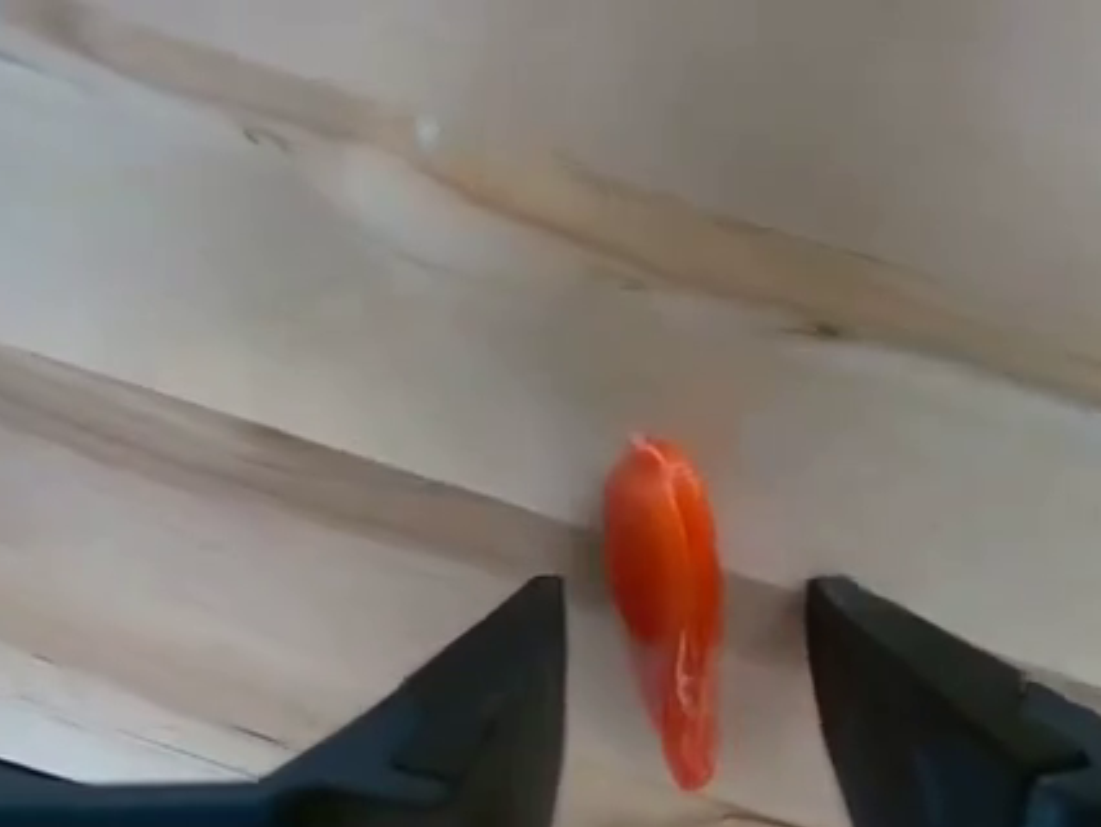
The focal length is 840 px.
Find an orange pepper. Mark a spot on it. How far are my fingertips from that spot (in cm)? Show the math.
Where the fingertips would meet: pixel (708, 611), depth ≈ 10.9 cm
Orange pepper: pixel (657, 518), depth ≈ 10.1 cm
Forward = object depth - fingertip depth = 10.1 - 10.9 = -0.8 cm
Right of the fingertips ≈ -0.7 cm
Down from the fingertips ≈ -1.2 cm
Total distance = sqrt(forward^2 + right^2 + down^2) = sqrt((-0.8)^2 + (-0.7)^2 + (-1.2)^2) = 1.6 cm
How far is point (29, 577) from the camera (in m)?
0.13
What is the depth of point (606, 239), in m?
0.09
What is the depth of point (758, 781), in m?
0.13
